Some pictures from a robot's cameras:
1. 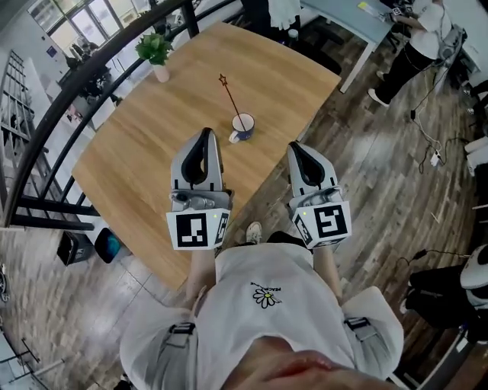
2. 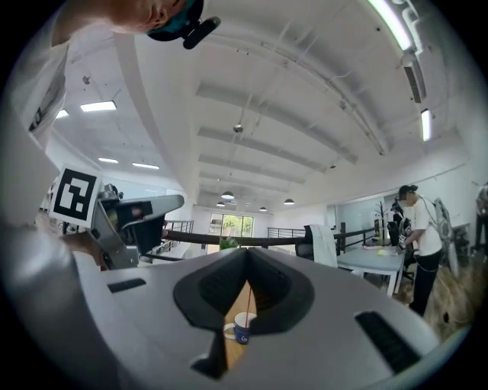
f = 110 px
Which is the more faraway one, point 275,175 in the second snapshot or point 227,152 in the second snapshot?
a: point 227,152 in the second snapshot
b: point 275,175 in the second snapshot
b: point 275,175 in the second snapshot
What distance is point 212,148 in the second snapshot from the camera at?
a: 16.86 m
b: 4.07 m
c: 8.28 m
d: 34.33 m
b: 4.07 m
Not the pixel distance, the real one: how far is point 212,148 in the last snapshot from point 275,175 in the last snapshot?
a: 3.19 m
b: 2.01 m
a: 3.19 m
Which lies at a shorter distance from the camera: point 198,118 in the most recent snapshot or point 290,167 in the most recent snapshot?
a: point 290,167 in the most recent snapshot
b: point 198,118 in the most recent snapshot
b: point 198,118 in the most recent snapshot
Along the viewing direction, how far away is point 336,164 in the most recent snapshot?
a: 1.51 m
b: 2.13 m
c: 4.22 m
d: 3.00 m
c: 4.22 m
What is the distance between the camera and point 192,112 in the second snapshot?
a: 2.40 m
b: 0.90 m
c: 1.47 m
a: 2.40 m
